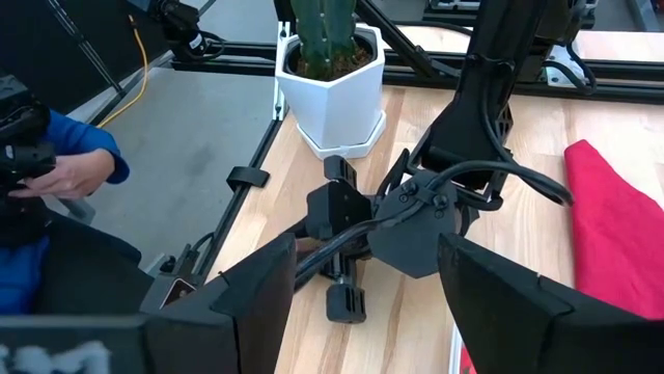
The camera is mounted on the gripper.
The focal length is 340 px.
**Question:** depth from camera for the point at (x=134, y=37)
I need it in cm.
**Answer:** 209.3 centimetres

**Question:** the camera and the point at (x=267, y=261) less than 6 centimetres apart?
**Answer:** no

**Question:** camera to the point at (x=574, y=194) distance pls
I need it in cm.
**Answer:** 39.6 centimetres

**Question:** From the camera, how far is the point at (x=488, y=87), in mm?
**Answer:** 259 millimetres

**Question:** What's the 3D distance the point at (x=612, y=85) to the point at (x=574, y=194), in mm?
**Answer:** 213 millimetres

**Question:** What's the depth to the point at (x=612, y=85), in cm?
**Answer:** 48.0 centimetres

